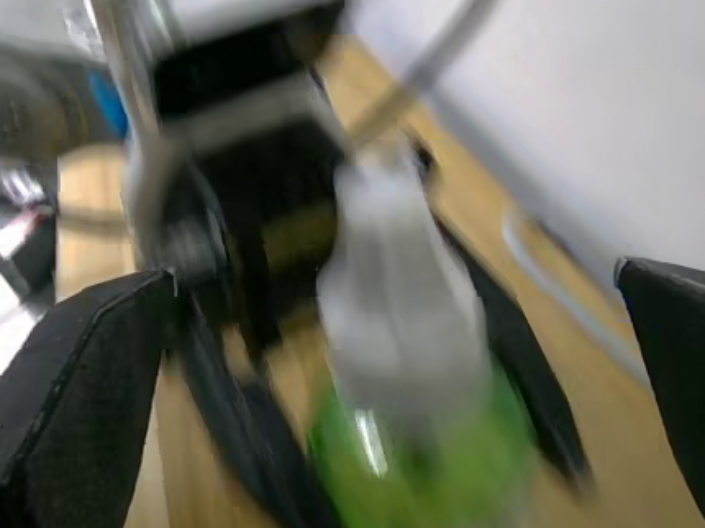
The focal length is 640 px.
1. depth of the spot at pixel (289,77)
About 0.137 m.
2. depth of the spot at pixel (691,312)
About 0.085 m.
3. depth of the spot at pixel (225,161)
About 0.143 m.
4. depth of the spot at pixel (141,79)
About 0.117 m.
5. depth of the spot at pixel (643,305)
About 0.098 m.
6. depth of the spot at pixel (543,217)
About 0.413 m.
